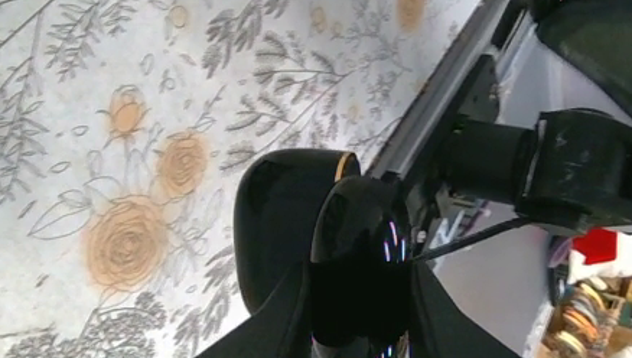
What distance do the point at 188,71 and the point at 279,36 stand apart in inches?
2.48

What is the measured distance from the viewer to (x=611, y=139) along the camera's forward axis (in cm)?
40.9

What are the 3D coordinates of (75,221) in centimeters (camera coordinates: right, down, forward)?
(-9.1, 1.7, 24.7)

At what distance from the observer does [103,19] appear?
241mm

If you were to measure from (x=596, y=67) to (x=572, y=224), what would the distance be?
261mm

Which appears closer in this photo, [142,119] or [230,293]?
[142,119]

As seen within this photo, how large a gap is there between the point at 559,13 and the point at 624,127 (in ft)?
0.93

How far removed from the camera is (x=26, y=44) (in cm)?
22.0

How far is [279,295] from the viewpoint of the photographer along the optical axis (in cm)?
11.8

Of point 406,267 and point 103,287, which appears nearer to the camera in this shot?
point 406,267

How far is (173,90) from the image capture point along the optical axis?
0.902ft

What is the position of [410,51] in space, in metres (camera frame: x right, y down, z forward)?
(0.068, -0.090, 0.438)

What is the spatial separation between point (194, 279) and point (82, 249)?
6.5 centimetres

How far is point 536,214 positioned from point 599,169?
2.13 inches

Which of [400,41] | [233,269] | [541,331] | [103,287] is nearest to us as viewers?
[103,287]

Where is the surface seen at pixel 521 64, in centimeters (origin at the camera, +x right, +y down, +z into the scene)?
(21.3, -11.8, 62.5)

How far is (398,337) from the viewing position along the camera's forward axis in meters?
0.13

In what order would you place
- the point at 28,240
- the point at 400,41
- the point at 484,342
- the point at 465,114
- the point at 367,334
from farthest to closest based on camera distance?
1. the point at 465,114
2. the point at 400,41
3. the point at 28,240
4. the point at 367,334
5. the point at 484,342

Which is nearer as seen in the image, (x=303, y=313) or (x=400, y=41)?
(x=303, y=313)

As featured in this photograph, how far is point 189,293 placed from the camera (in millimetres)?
303

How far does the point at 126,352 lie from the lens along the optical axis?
278mm

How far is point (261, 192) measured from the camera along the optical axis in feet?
0.50

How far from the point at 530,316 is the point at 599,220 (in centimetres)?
47.1
